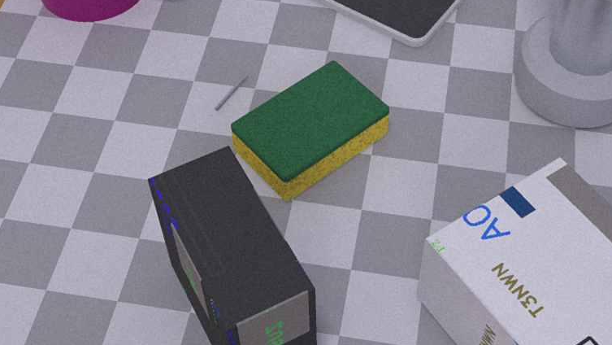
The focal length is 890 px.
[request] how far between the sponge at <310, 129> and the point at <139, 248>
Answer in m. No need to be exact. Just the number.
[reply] 0.13
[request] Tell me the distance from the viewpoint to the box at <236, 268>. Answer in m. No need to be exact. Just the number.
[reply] 0.42
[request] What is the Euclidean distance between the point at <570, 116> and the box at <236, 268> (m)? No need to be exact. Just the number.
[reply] 0.27
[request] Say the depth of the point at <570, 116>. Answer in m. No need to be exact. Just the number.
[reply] 0.57
